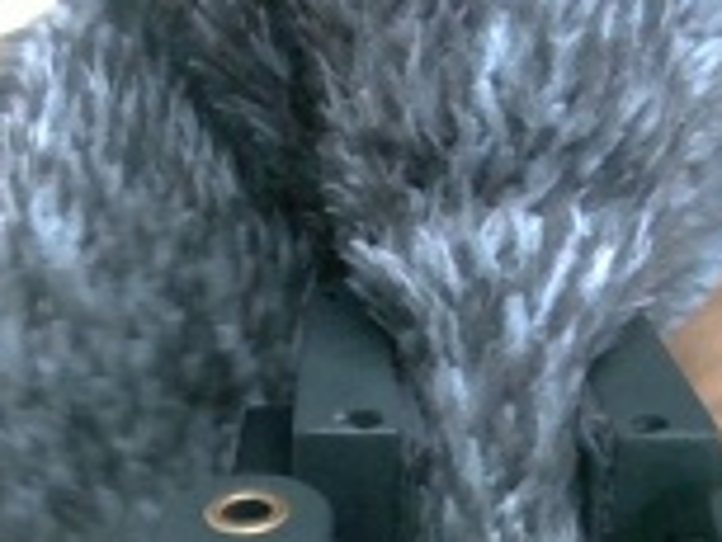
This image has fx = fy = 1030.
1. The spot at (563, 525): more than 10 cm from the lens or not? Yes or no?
no
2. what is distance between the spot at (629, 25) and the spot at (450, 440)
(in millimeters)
41
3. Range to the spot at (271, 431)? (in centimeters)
9.4
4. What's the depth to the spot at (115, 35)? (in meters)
0.106
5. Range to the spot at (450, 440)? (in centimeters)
8.4
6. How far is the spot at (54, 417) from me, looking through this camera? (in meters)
0.103
